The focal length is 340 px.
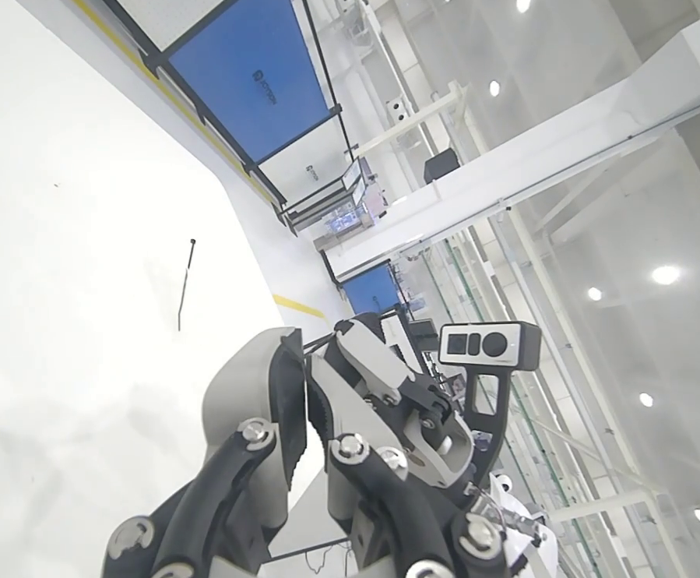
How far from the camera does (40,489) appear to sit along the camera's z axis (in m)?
0.15

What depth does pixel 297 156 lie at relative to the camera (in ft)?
9.14

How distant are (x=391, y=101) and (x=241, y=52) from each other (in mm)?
2675

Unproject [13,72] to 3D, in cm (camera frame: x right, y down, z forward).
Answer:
(-27.2, -17.3, 26.7)

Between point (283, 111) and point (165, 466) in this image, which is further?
point (283, 111)

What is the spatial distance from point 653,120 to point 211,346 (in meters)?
3.00

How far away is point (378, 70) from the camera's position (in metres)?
4.28

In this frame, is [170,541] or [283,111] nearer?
[170,541]

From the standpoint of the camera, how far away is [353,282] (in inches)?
144.88

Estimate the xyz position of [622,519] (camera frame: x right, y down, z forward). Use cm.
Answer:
(293.4, 257.3, 399.2)

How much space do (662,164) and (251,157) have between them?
2961mm

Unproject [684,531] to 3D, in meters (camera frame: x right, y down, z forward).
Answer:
(3.278, 2.462, 3.710)

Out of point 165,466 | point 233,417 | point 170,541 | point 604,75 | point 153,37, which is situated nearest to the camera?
point 170,541

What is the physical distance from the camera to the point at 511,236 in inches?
166.72

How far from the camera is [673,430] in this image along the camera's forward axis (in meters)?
3.57

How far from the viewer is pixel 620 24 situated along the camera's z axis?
298.4 centimetres

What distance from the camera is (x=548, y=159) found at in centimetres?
277.3

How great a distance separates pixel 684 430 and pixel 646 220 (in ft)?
6.38

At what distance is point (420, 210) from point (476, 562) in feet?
10.45

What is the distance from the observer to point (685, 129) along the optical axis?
2.78 m

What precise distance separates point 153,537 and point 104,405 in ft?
0.66

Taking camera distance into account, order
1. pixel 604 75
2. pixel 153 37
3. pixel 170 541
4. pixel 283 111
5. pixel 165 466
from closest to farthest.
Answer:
pixel 170 541 < pixel 165 466 < pixel 153 37 < pixel 283 111 < pixel 604 75

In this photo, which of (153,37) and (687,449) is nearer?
(153,37)
